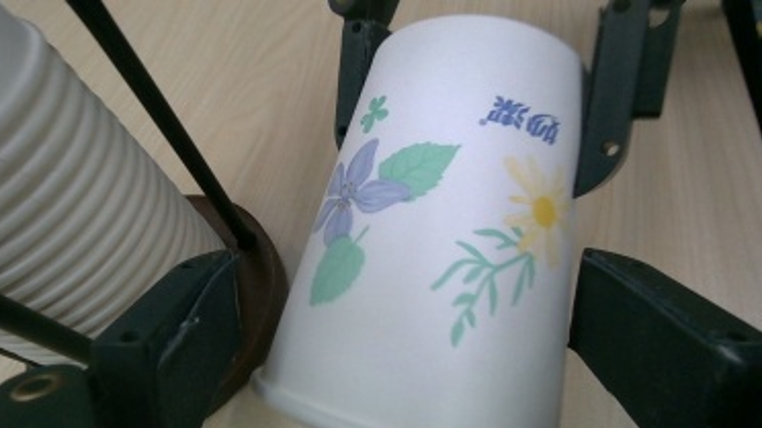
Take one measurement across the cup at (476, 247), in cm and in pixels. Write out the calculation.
Physical size ≈ 5.0 cm
Endpoints: (310, 240), (569, 251)
Size in pixels = √((569 - 310)² + (251 - 240)²) = 259 px
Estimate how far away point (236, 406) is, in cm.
16.2
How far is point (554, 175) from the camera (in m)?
0.09
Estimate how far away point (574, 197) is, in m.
0.09
